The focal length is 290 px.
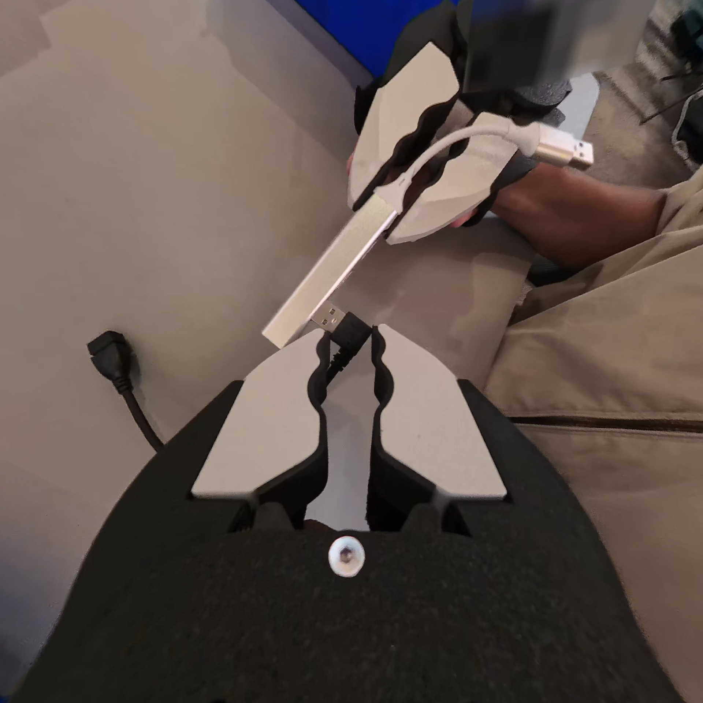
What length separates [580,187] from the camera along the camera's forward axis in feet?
0.949

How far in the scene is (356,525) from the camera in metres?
0.225

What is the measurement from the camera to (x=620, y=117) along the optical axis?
180.9 cm

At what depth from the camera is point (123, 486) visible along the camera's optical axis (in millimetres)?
187

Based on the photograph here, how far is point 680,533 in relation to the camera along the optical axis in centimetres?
17.0

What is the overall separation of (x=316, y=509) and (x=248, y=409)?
0.169 m

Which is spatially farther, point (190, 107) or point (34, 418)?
point (190, 107)

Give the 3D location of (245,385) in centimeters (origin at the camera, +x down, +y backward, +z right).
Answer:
(1.0, -9.2, -3.3)

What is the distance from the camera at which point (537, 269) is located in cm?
41.4

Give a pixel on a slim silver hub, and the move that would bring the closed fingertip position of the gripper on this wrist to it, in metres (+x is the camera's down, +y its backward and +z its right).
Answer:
[331, 272], offset (-0.027, 0.008, -0.008)

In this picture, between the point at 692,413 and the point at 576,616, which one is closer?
the point at 576,616

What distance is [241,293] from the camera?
0.754 feet

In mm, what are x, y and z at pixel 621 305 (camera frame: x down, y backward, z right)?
(-37, -236, 216)

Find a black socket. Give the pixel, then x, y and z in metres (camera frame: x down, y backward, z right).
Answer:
[110, 355], at (0.003, -0.184, -0.151)

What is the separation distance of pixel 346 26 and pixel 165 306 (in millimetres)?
317

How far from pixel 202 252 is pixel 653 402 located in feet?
1.122

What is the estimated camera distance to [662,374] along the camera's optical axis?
204 mm

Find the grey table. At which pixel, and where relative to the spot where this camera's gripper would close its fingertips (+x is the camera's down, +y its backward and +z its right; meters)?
(152, 190), offset (-0.112, -0.080, -0.149)

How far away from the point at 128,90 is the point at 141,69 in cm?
2.4

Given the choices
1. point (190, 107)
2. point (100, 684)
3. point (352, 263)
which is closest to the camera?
point (100, 684)
